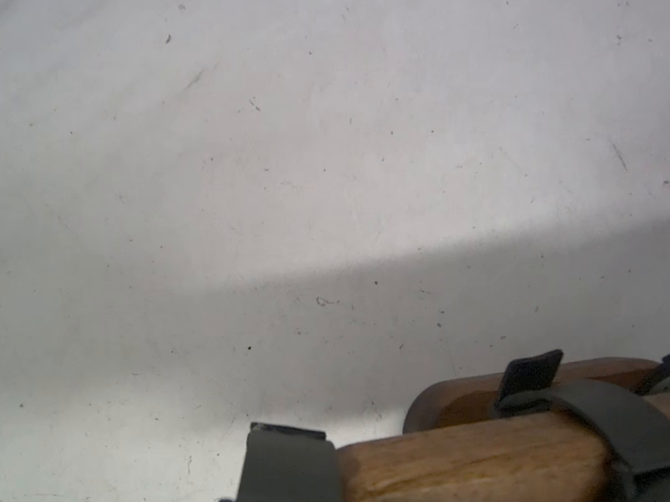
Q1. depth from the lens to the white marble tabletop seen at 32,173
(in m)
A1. approximately 0.164 m

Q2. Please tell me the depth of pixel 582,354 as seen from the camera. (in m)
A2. approximately 0.219 m

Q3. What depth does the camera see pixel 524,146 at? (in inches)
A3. approximately 8.9 in

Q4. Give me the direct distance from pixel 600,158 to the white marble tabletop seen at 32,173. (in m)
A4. approximately 0.261 m

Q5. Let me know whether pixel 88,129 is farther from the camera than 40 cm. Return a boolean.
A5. false

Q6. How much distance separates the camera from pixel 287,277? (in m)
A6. approximately 0.187 m

